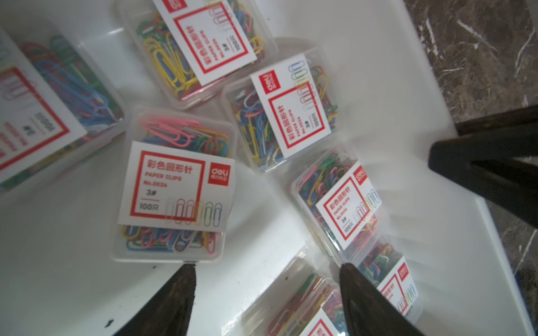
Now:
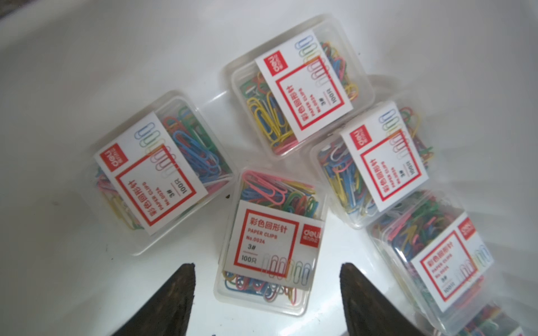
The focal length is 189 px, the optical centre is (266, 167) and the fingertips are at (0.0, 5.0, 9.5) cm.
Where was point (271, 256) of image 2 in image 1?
[176, 200]
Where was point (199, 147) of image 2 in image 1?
[80, 84]
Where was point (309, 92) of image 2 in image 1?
[211, 36]
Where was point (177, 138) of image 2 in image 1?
[44, 68]
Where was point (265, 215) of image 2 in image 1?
[165, 156]
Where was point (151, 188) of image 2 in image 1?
out of view
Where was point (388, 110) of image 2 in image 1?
[297, 60]
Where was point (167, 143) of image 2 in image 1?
[22, 67]
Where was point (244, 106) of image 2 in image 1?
[140, 46]
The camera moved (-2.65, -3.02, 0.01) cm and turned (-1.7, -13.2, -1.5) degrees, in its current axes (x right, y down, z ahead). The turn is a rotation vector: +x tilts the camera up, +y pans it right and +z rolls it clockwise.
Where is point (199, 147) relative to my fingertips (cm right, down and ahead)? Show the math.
In image 1: (80, 84)
Lens distortion: small
Without the rotation = (80, 84) rotated by (1.7, 13.2, 1.5) degrees = (151, 88)
Disparity in y = 88 - 147 = -59 px
Pixels from centre = 88 - 167 = -79 px
Depth = (focal length × move down - pixels from centre × move ahead) / disparity = (189 × (-3.02) - (-79) × 0.01) / (-59) = (-570.78 - (-0.79)) / (-59) = -569.99 / (-59) = 9.7 cm
Right of the camera = (x - centre x) × depth / focal length = (199 - 266) × 9.7 / 189 = -3.4 cm
Down from the camera = (y - centre y) × depth / focal length = (147 - 167) × 9.7 / 189 = -1.0 cm
From the fingertips = (right, down, depth) - fingertips = (-3.4, -1.0, 9.7) - (0.0, 5.0, 9.5) = (-3.4, -6.0, 0.2) cm
Would closing now pinch that exact spot? no
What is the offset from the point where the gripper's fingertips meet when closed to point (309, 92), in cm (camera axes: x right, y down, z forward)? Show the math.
In image 1: (211, 36)
Lens distortion: small
Without the rotation = (211, 36) rotated by (1.7, 13.2, 1.5) degrees = (259, 32)
Disparity in y = 32 - 92 = -60 px
Pixels from centre = 32 - 167 = -135 px
Depth = (focal length × move down - pixels from centre × move ahead) / disparity = (189 × (-3.02) - (-135) × 0.01) / (-60) = (-570.78 - (-1.35)) / (-60) = -569.43 / (-60) = 9.5 cm
Right of the camera ≈ 2.2 cm
Down from the camera ≈ -3.5 cm
From the fingertips = (right, down, depth) - fingertips = (2.2, -3.5, 9.5) - (0.0, 5.0, 9.5) = (2.2, -8.5, 0.0) cm
Would closing now pinch that exact spot? no
